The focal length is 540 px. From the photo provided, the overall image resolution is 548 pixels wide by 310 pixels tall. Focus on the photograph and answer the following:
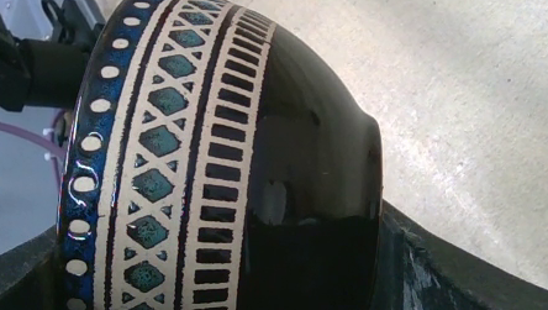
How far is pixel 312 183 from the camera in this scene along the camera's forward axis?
107mm

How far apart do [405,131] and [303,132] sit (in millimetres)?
169

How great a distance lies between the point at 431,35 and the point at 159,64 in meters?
0.188

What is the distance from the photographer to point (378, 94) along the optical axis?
27.9cm

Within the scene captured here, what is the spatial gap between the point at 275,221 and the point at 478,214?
16.5 centimetres

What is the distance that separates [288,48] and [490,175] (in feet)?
0.496

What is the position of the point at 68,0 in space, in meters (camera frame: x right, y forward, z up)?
(-0.216, 0.546, 0.162)

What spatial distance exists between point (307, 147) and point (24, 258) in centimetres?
5.7

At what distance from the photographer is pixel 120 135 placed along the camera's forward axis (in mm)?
94

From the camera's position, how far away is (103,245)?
9.2cm

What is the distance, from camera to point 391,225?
0.379ft

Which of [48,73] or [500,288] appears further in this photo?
[48,73]

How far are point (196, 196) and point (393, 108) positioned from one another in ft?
0.634

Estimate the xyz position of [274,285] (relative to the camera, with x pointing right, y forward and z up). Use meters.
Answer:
(0.000, 0.103, -0.025)

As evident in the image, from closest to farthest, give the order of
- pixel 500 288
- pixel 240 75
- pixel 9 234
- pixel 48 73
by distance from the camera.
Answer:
1. pixel 500 288
2. pixel 240 75
3. pixel 48 73
4. pixel 9 234

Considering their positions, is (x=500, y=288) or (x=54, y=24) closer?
(x=500, y=288)

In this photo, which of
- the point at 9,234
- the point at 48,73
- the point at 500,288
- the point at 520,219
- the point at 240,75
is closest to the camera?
the point at 500,288

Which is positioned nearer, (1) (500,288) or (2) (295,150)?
(1) (500,288)

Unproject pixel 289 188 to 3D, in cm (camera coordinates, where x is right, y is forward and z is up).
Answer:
(0.3, 10.4, -0.6)

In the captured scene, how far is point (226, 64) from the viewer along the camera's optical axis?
0.105 metres

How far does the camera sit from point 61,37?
0.539m

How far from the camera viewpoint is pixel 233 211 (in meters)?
0.098

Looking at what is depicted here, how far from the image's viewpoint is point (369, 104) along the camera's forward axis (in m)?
0.282
